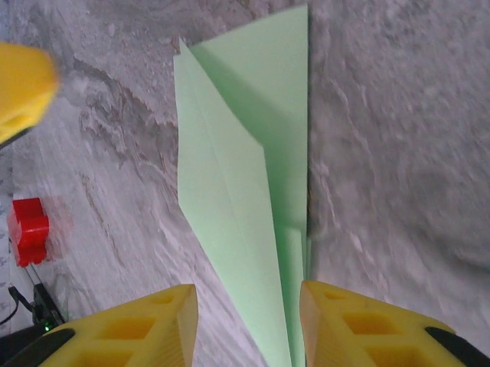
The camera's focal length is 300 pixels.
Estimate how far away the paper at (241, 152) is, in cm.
16.7
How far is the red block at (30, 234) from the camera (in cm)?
44.3
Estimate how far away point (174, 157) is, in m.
0.204
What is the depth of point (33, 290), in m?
0.503
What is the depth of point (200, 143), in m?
0.185
